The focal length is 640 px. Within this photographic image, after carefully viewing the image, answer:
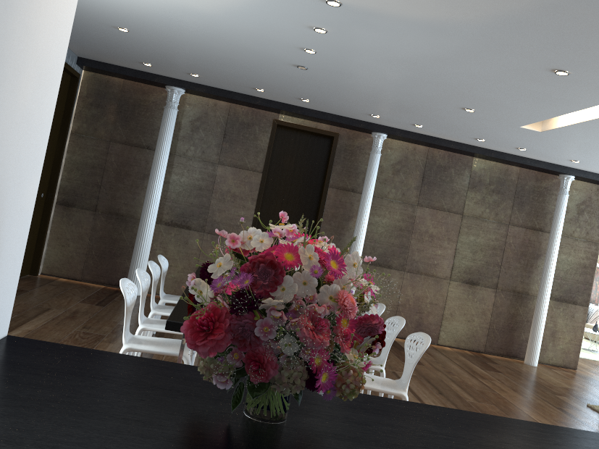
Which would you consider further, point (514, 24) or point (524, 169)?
point (524, 169)

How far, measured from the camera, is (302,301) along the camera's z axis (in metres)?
1.57

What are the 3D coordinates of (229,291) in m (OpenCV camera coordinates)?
(-0.18, 0.17, 1.67)

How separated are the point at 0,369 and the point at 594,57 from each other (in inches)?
167

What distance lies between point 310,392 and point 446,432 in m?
0.43

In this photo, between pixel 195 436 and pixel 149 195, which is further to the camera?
pixel 149 195

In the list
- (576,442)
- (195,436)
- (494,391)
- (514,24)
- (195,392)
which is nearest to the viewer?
(195,436)

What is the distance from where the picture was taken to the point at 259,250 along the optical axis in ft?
5.25

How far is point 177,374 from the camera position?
196cm

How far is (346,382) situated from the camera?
5.30 ft

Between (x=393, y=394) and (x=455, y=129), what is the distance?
4714mm

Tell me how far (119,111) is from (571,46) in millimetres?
6500

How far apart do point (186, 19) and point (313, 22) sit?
133 centimetres

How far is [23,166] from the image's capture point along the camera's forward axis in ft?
6.09

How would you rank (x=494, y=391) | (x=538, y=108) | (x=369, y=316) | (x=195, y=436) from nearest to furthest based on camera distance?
(x=195, y=436)
(x=369, y=316)
(x=538, y=108)
(x=494, y=391)

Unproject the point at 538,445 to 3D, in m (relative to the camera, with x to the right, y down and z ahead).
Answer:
(0.73, 0.67, 1.94)

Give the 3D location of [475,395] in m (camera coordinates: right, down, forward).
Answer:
(1.86, 1.81, 6.75)

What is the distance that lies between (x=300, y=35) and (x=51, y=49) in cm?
380

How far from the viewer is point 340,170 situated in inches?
371

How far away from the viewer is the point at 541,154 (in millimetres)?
8768

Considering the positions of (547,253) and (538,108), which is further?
(547,253)

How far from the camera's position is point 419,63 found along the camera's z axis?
552cm

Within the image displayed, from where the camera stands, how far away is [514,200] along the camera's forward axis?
970 cm
